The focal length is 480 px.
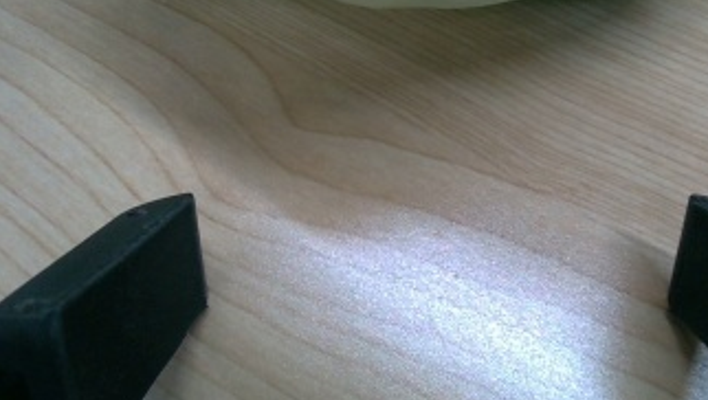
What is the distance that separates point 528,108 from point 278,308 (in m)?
0.08

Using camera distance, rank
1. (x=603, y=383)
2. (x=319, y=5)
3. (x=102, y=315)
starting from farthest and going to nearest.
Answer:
(x=319, y=5) → (x=603, y=383) → (x=102, y=315)

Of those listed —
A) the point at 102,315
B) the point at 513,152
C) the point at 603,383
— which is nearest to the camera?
the point at 102,315

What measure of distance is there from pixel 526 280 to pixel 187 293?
6.6 cm

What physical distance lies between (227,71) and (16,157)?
0.05 meters

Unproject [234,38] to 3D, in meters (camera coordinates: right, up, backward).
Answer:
(-0.032, 0.044, -0.131)

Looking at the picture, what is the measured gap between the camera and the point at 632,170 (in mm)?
107

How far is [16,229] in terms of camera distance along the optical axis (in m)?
0.11

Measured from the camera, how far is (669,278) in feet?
0.32

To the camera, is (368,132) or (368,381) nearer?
(368,381)

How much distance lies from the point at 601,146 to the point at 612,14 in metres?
0.04

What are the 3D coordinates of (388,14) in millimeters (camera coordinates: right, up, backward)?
(10, 52, -130)

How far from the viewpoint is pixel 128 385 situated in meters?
0.07

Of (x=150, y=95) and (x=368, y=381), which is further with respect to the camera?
(x=150, y=95)

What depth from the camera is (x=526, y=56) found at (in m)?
0.12

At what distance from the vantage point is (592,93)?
116 mm

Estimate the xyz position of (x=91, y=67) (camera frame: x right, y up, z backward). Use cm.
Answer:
(-6.9, 3.5, -13.0)

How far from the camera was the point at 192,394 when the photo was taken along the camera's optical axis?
9.5 cm

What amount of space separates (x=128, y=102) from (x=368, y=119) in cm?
6.1

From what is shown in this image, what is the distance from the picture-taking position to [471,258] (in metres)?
0.10

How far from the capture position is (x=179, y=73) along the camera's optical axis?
127 millimetres

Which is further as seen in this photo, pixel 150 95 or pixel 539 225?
pixel 150 95
